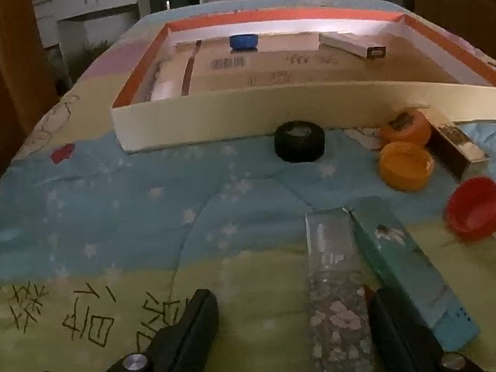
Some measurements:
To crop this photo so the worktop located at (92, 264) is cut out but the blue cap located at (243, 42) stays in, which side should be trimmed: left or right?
left
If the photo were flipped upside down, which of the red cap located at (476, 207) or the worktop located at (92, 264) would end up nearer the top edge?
the worktop
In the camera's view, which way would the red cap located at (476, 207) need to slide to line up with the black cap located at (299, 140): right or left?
left
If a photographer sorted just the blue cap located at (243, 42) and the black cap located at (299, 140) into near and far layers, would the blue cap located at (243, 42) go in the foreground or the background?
the background
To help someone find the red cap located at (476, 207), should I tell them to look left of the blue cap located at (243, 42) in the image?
no
